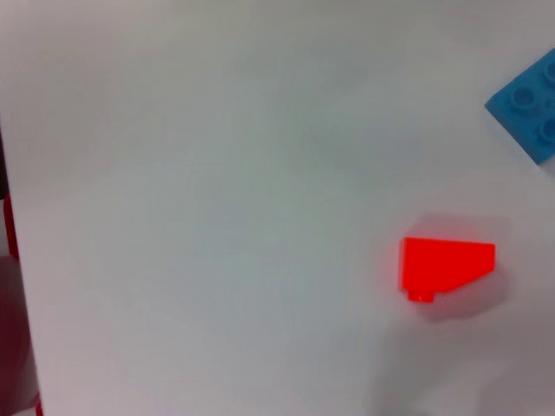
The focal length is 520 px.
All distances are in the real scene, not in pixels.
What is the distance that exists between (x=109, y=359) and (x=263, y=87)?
0.420ft

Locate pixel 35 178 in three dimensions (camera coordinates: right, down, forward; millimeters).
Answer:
(-106, -14, 229)

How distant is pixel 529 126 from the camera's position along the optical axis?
0.202 metres

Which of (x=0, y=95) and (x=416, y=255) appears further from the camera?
(x=0, y=95)

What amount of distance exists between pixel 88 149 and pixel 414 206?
0.140 metres

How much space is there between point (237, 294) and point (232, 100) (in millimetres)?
82

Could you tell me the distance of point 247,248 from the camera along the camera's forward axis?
21.4 centimetres

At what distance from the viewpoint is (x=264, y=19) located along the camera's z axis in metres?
0.228

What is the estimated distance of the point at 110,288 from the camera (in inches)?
8.56

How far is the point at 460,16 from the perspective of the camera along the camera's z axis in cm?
21.9

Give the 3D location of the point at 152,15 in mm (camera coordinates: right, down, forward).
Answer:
(-58, -86, 234)

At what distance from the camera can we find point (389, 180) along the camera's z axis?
0.695 ft

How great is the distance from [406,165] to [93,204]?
132 millimetres

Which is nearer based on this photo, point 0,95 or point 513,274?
point 513,274

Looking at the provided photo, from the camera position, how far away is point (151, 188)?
8.75 inches

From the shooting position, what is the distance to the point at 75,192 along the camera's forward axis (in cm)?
22.6

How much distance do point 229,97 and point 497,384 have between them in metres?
0.155

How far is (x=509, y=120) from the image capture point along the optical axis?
0.203 meters

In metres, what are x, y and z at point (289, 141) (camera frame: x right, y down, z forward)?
(0.003, -0.029, 0.219)

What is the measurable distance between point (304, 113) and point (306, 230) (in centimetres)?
4.9
